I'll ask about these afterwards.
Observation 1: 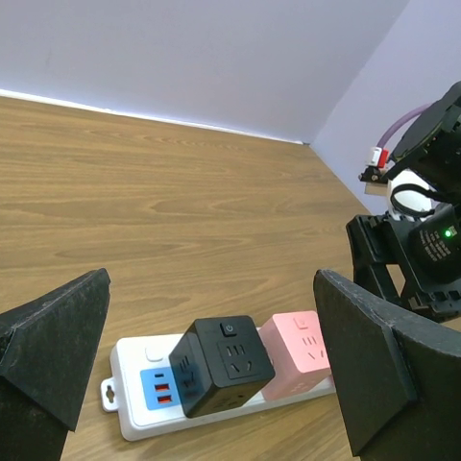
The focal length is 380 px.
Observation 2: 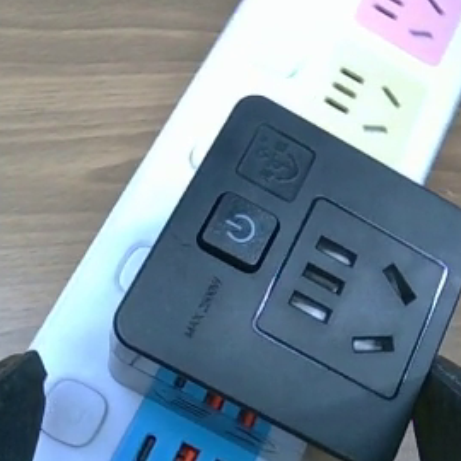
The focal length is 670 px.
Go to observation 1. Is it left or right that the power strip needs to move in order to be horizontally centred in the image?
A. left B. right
B
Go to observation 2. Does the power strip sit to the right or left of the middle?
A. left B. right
B
